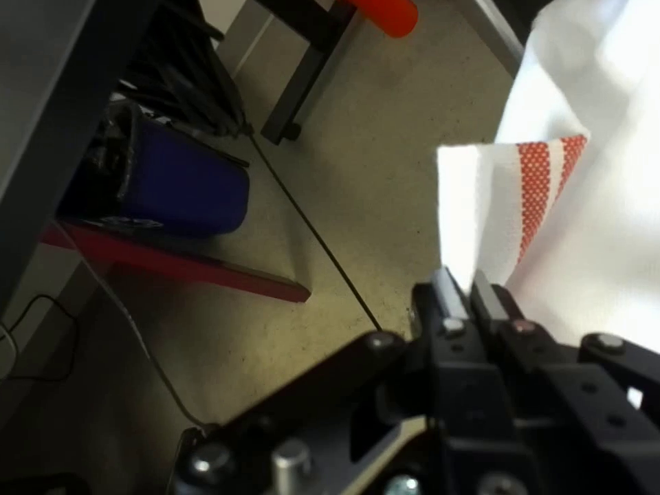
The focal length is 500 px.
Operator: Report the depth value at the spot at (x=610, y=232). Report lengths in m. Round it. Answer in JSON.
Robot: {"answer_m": 0.19}
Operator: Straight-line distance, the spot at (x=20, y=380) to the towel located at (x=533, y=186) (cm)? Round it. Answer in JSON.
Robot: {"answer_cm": 260}
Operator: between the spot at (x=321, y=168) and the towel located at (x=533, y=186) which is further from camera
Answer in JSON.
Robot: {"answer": "spot at (x=321, y=168)"}
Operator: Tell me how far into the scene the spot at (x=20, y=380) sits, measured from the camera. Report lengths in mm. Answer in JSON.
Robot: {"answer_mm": 2271}
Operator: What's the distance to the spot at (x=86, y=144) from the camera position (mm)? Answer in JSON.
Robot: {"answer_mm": 163}
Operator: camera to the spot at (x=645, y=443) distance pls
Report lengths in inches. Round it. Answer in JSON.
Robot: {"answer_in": 3}
